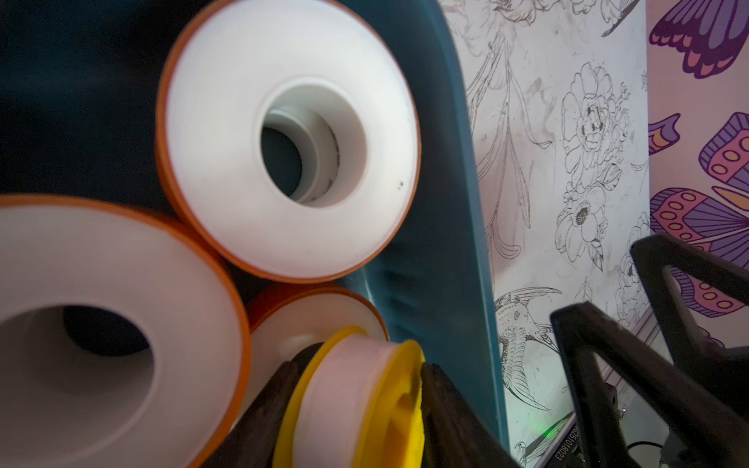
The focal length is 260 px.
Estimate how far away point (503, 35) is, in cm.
17.7
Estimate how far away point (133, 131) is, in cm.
8.9
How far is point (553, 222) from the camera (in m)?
0.23
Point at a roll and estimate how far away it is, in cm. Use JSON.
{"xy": [290, 67], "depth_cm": 6.9}
